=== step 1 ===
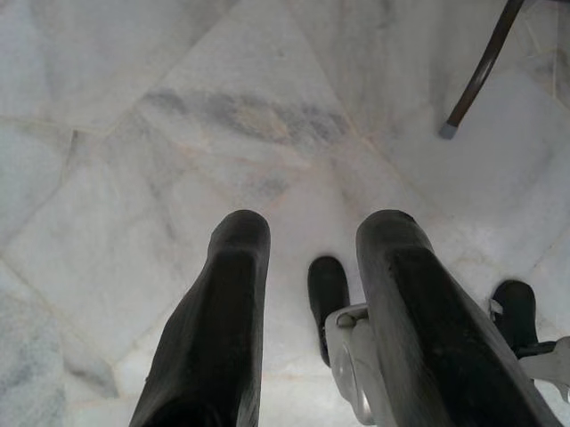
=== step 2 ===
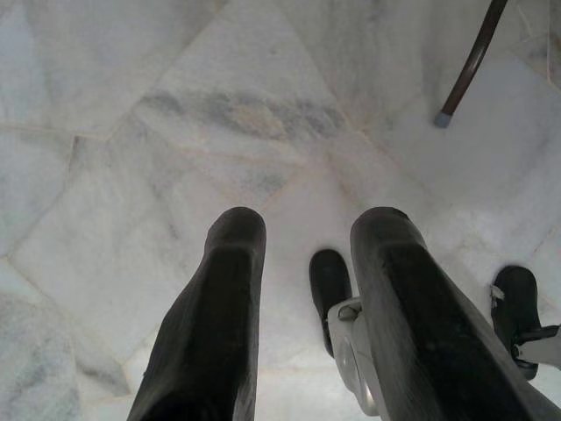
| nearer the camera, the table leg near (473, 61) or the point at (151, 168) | The table leg near (473, 61). |
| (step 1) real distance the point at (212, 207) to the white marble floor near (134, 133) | 19.5 cm. |
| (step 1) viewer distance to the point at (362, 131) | 62.6 cm. |
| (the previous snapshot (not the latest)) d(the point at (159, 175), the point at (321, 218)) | 29.8 cm. |
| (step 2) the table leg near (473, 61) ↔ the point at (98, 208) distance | 67.7 cm. |
